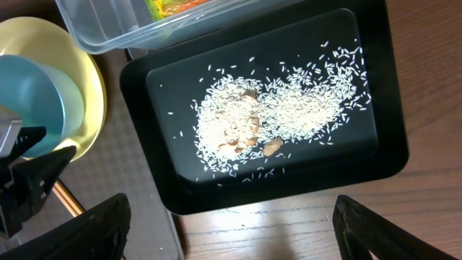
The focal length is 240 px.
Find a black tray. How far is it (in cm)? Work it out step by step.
Location: (283, 36)
Edges: (137, 128), (396, 79)
Size in the image = √((396 - 137)² + (128 - 79)²) = 264 px
True size ≈ 27.3 cm
Distance = focal length × true size / size in the image = 240 × 27.3 / 264 = 24.8 cm
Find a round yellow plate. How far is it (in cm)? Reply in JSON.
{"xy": [34, 39], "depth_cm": 29.0}
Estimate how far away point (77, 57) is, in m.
0.288
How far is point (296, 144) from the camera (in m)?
0.278
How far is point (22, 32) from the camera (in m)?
0.285
